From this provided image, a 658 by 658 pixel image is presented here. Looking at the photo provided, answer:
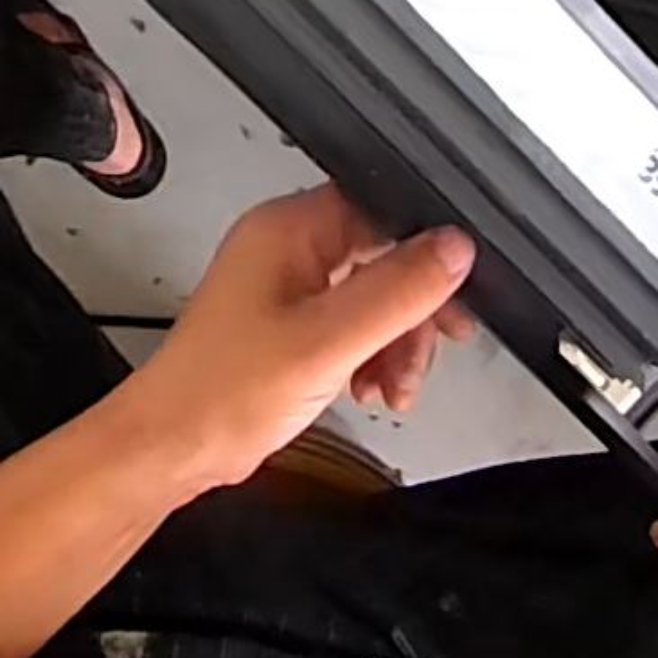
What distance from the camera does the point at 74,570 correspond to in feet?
1.119

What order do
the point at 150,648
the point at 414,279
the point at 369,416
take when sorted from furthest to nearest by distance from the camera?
1. the point at 369,416
2. the point at 150,648
3. the point at 414,279

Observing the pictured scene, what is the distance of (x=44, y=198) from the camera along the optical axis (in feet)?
3.076

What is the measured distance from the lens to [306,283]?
0.316 meters

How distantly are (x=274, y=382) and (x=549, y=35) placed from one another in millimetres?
122

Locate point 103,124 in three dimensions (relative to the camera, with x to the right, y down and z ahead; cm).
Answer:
(-17.3, -15.6, 81.3)

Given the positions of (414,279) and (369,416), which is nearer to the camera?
(414,279)

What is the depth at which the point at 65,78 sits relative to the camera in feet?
2.468

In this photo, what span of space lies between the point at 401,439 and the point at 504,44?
0.739m

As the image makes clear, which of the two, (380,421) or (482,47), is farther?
(380,421)

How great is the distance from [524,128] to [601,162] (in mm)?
21

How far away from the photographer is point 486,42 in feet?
0.816

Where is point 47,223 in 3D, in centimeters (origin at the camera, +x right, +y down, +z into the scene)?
(-25.0, -9.3, 94.4)

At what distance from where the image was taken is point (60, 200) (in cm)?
94.4

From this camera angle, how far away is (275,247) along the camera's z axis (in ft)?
1.031

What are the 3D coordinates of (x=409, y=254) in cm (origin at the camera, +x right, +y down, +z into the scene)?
(2.4, -2.2, 30.8)

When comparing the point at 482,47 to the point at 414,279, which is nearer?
the point at 482,47

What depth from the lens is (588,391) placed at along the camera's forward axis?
12.98 inches

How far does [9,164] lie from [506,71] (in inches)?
29.35

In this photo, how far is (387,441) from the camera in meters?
0.966

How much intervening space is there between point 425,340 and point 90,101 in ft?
1.770

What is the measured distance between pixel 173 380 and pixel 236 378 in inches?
0.84

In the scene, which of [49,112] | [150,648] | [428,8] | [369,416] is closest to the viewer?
[428,8]
